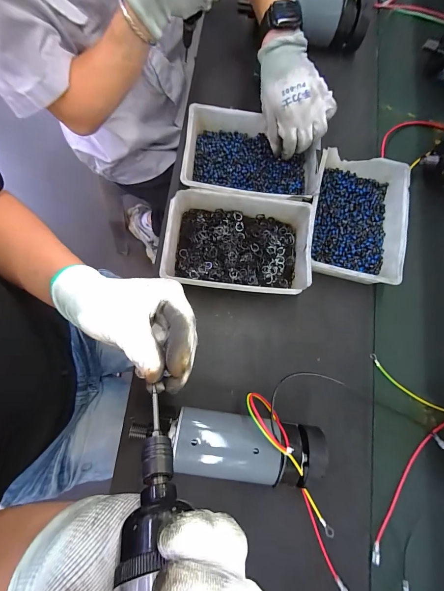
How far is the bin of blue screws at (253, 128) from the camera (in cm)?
43.8
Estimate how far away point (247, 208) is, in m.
0.38
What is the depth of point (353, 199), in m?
0.41
